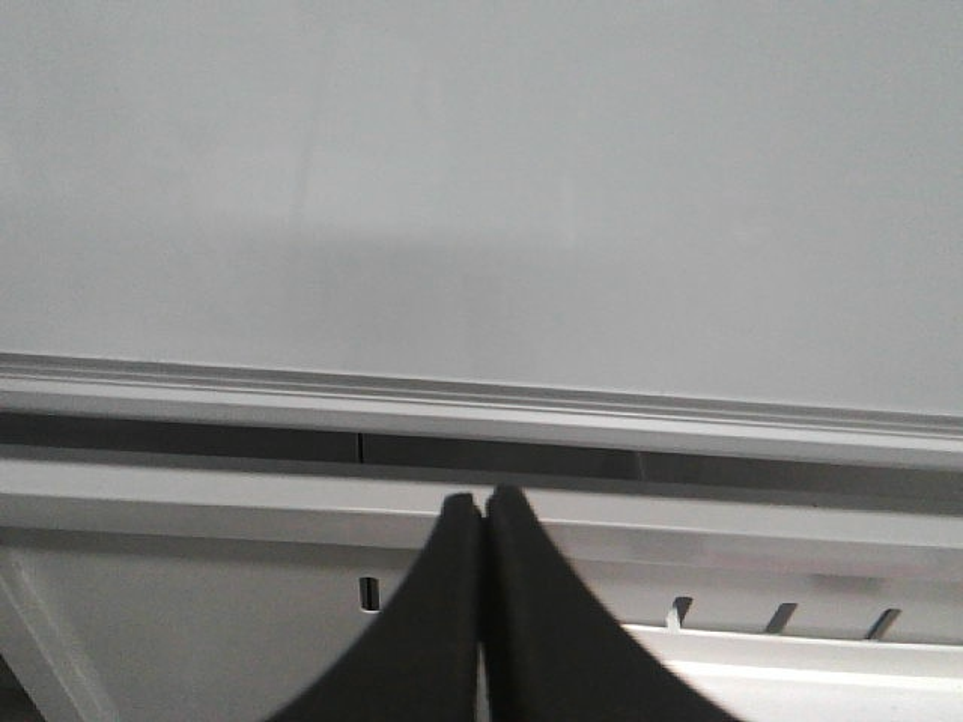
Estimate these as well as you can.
(1) Check whether the rail at 482,403 sits less than 0.06 meters away from the jaw tips. Write 1 for yes and 0 for no.
Solution: 0
